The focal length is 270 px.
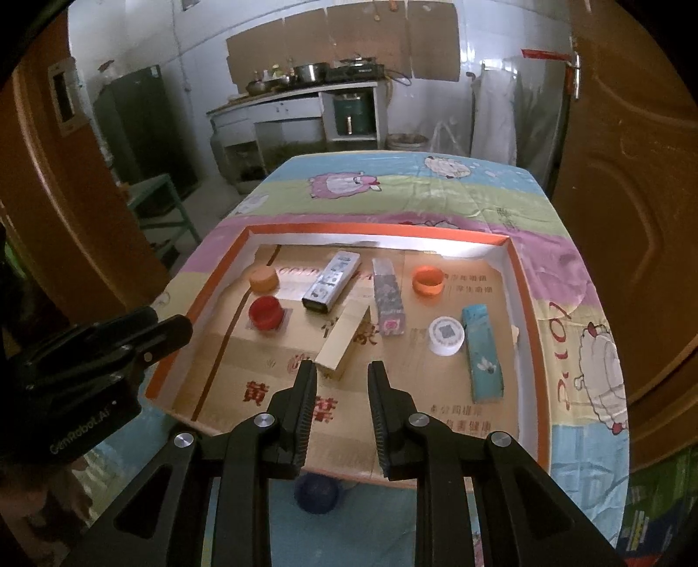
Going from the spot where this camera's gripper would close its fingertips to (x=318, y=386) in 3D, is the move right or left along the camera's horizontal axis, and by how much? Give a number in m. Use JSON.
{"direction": "left", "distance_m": 0.021}

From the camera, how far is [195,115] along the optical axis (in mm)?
1869

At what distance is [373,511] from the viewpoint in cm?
13.2

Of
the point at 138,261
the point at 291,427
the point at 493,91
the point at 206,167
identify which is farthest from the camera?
the point at 206,167

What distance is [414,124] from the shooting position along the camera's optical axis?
5.237ft

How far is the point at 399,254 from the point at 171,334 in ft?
0.74

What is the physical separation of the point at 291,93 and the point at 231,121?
520mm

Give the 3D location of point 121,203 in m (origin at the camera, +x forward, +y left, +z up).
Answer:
(0.221, 0.263, 0.113)

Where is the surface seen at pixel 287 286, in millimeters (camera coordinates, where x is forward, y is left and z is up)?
(264, 56, 12)

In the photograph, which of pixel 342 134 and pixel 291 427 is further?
pixel 342 134

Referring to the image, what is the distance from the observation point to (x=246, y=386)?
0.20 meters

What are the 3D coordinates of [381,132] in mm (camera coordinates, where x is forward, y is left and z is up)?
(1413, -224, 1012)

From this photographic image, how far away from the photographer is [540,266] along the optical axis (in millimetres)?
248

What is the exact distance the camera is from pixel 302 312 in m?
0.24

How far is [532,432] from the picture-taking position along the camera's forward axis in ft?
0.44

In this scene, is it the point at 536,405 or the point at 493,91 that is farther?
the point at 493,91

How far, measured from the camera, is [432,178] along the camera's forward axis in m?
0.40

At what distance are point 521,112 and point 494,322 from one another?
1.61m

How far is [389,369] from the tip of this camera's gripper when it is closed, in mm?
75

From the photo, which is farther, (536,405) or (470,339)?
(470,339)

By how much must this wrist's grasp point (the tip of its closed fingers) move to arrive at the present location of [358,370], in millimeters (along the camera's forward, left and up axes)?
(69, -9, -18)

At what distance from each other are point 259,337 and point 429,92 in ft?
6.50

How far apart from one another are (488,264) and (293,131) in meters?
1.95

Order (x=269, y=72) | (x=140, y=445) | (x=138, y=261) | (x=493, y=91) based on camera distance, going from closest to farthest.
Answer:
(x=140, y=445)
(x=138, y=261)
(x=493, y=91)
(x=269, y=72)

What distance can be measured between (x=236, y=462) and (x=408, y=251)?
257mm

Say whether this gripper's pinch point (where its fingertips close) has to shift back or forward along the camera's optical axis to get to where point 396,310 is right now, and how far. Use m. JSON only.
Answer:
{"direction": "forward", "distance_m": 0.070}

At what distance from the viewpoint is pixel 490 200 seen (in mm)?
345
